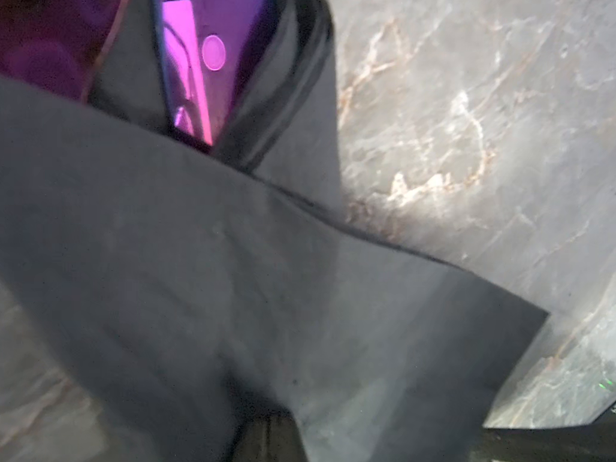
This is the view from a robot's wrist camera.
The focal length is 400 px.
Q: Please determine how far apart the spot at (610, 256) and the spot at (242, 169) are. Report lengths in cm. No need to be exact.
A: 19
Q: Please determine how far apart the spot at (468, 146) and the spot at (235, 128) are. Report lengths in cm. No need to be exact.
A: 7
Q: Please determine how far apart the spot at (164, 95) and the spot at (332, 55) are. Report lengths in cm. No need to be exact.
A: 3
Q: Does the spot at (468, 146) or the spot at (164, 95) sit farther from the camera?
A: spot at (468, 146)
